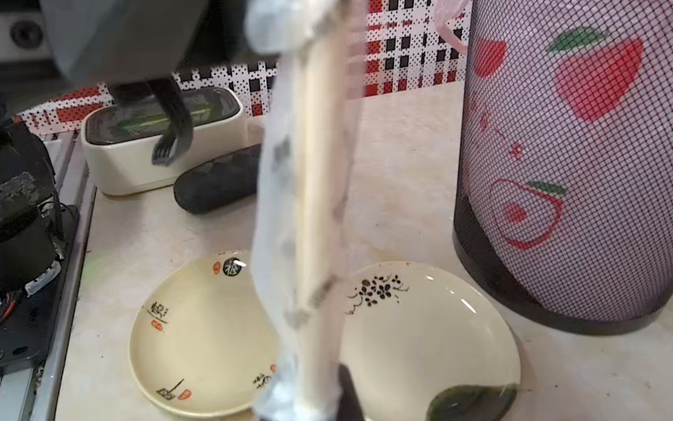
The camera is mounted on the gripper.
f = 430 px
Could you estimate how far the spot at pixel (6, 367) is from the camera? 330 millimetres
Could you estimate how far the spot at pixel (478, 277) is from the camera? 416 millimetres
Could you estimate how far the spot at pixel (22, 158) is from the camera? 326 millimetres
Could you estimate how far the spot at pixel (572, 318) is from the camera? 375 millimetres
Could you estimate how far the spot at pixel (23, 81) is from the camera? 90 millimetres
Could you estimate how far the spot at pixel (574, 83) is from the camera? 270 millimetres
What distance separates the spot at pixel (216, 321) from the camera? 374 millimetres
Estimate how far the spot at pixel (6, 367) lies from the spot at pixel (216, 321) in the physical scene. 164 millimetres
